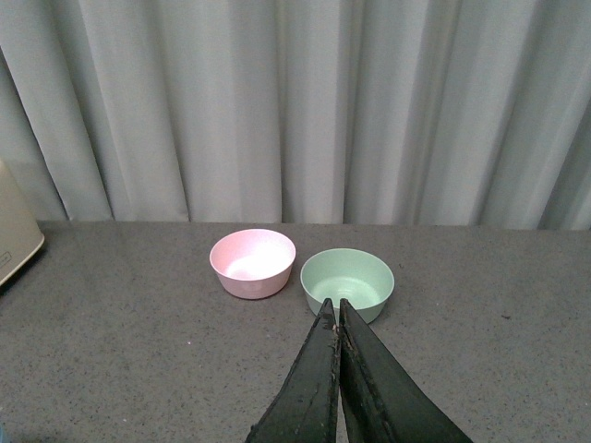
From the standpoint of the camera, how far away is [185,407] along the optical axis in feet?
1.21

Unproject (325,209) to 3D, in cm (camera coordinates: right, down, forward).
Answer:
(5.3, -3.1, 67.1)

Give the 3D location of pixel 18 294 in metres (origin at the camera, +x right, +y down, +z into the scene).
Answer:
(-0.392, 0.098, 0.515)

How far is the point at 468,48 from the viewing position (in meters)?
0.55

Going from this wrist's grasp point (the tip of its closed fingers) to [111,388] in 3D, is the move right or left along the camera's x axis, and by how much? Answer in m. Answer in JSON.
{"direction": "left", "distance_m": 0.205}

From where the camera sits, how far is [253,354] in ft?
1.39

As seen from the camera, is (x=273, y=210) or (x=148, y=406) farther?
(x=273, y=210)

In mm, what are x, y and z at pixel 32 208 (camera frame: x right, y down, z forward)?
(-486, -33, 673)

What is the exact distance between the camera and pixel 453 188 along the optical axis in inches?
25.99

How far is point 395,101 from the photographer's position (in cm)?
57.7

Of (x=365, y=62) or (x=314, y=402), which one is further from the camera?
(x=365, y=62)

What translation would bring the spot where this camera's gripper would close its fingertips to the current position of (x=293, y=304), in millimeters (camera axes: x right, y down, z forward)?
(-12, 83, 394)

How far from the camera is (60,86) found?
1.784 ft

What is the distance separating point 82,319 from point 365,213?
488mm

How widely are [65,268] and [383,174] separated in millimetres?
543

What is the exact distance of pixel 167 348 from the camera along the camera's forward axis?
0.43 metres

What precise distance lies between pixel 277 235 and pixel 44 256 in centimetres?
38.3

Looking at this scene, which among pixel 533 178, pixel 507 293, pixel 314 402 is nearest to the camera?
pixel 314 402

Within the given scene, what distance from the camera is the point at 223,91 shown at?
55.4cm

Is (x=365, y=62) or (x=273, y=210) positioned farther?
(x=273, y=210)

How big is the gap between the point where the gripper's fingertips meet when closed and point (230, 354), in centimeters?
35.7

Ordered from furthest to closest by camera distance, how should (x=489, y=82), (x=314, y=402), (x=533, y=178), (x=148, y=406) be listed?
(x=533, y=178) > (x=489, y=82) > (x=148, y=406) > (x=314, y=402)

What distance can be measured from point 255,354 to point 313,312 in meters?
0.09

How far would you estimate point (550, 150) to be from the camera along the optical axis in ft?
1.97

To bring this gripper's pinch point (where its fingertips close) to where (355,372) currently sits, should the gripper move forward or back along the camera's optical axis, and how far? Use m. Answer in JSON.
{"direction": "back", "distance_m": 0.025}

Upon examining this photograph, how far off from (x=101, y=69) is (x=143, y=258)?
28.7cm

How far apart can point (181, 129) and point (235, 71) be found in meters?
0.15
